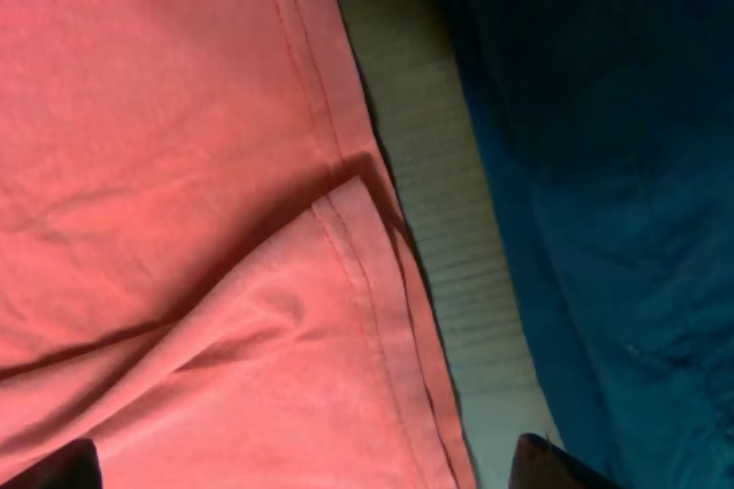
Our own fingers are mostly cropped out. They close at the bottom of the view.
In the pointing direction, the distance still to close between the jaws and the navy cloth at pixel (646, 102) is 78 mm.
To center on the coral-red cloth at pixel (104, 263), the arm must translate left.
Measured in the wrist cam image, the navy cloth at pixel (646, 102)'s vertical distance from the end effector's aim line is 59 mm up.
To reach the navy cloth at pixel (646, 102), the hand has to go right.
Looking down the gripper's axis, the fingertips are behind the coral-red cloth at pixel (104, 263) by 120 mm.
